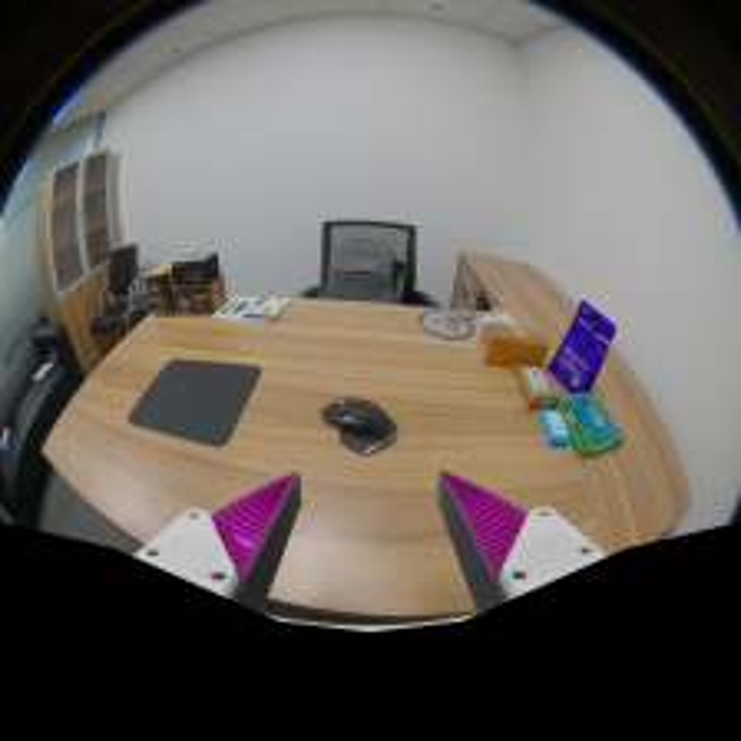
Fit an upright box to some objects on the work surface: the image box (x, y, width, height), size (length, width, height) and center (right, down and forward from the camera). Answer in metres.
1. black computer mouse: [321, 397, 76, 56]; [0.102, 0.066, 0.046]; [-0.016, 0.081, 0.442] m

